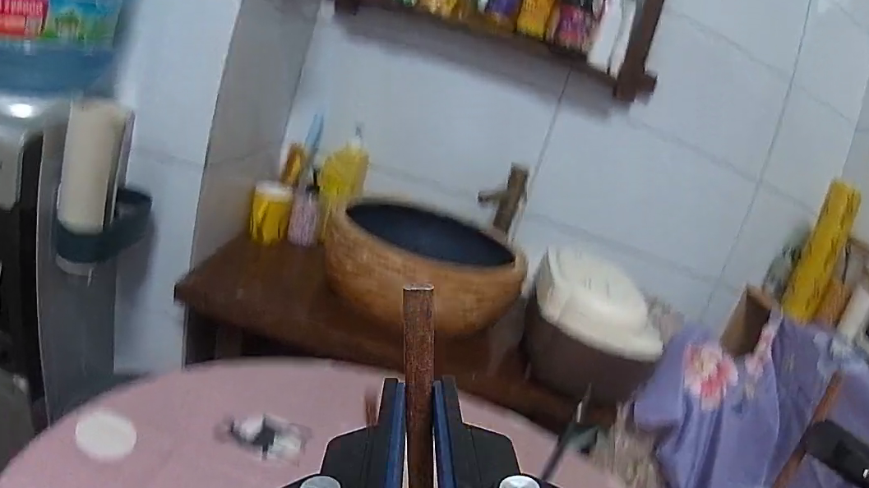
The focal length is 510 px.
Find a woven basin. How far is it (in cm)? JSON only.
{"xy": [411, 237], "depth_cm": 108.1}
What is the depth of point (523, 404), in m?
0.80
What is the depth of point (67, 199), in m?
0.57
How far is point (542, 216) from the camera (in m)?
1.18
